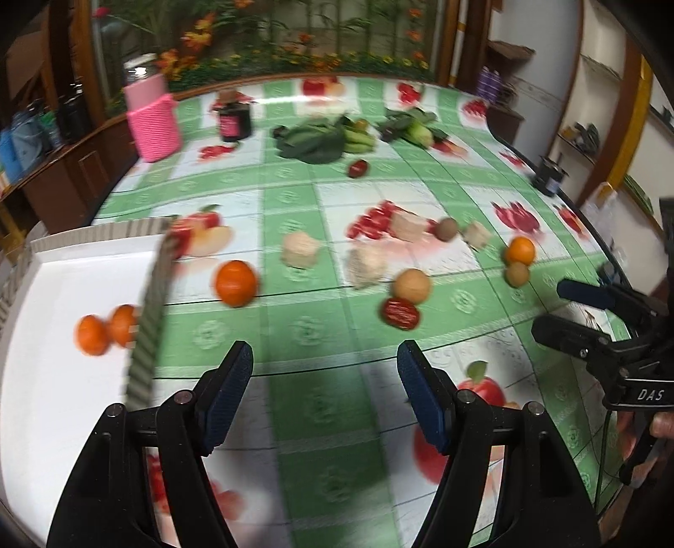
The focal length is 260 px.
Query: How much jaw opening does the small orange at x=235, y=282 require? Report lengths in cm.
Result: 3.0
Query: how wide would u say the dark red date at x=399, y=312 is
Report lengths in cm.
Result: 1.9
Query: Identify whichever of the dark jar and the small orange at x=235, y=282 lies farther from the camera.
Result: dark jar
Query: How far from the camera would you say the dark red date at x=399, y=312 is? Report lengths in cm.
Result: 16.5
